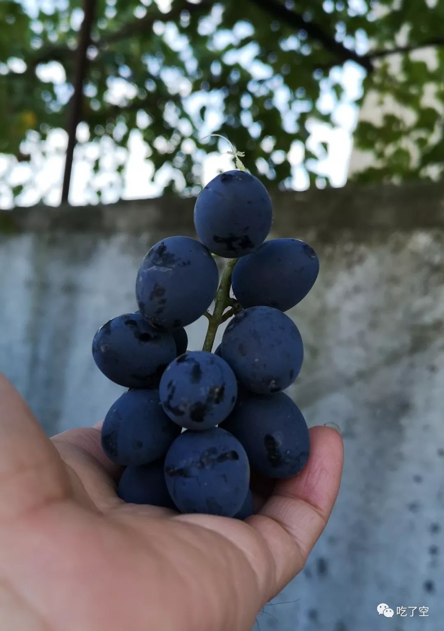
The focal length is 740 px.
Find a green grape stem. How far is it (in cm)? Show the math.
Position in the image: (220, 305)
Endpoints: (207, 351), (233, 259)
Size in pixels = √((233 − 207)² + (351 − 259)²) = 96 px
Actual size ≈ 2.8 cm
Depth = focal length × actual size ÷ size in pixels = 740 × 2.8 ÷ 96 = 21.6 cm
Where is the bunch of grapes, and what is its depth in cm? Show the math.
Position in the image: (209, 389)
Endpoints: (181, 510), (244, 172)
Size in pixels = √((244 − 181)² + (510 − 172)²) = 344 px
Actual size ≈ 9.7 cm
Depth = focal length × actual size ÷ size in pixels = 740 × 9.7 ÷ 344 = 20.9 cm
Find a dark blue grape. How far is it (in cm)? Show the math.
Position in the image: (207, 473)
Endpoints: (185, 431), (231, 516)
Size in pixels = √((231 − 185)² + (516 − 431)²) = 97 px
Actual size ≈ 2.6 cm
Depth = focal length × actual size ÷ size in pixels = 740 × 2.6 ÷ 97 = 19.8 cm
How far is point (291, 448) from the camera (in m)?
0.213
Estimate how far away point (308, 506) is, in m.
0.231
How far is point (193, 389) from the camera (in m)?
0.194
